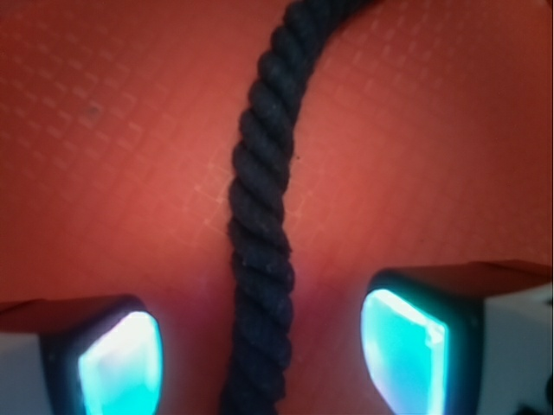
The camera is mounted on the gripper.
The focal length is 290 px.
<question>Where along the depth axis is the point at (342,363), counting from the camera? Round it.</question>
<answer>0.09 meters.</answer>
<question>Estimate the distance from the camera to the point at (202,284). Round it.</question>
<answer>0.09 meters.</answer>
<question>In this picture, how far from the camera is the point at (151,300)? Round it.</question>
<answer>0.09 meters.</answer>
